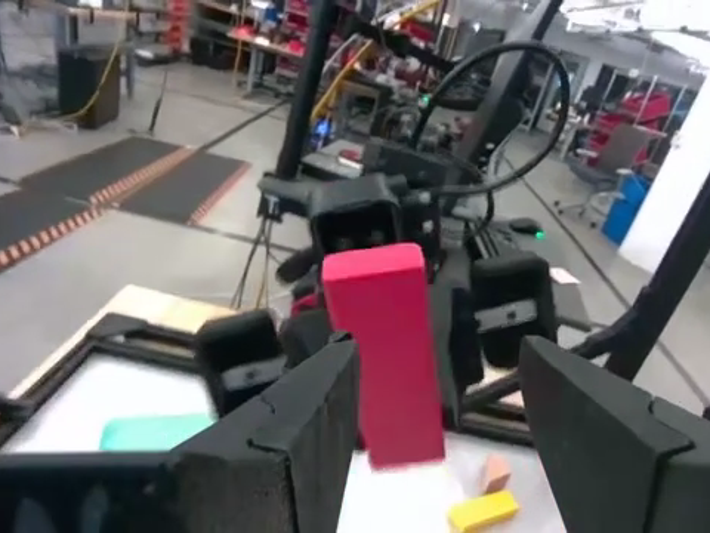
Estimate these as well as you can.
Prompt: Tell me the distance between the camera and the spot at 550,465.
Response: 8.6 cm

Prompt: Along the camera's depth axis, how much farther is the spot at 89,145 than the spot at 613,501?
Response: 355.7 cm

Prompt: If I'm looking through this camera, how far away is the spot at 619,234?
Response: 440.3 cm

